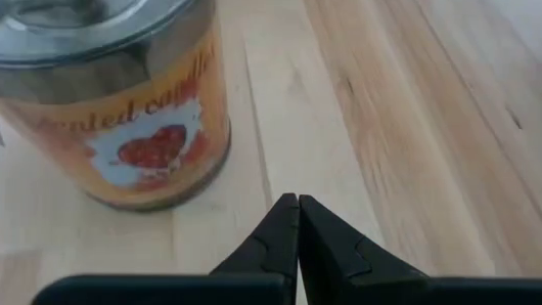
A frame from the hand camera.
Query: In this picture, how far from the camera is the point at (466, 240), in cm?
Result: The depth is 14.4 centimetres.
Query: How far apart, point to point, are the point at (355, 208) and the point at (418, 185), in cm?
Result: 3.3 centimetres or so.
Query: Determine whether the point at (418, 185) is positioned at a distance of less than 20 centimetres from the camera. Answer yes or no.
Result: yes
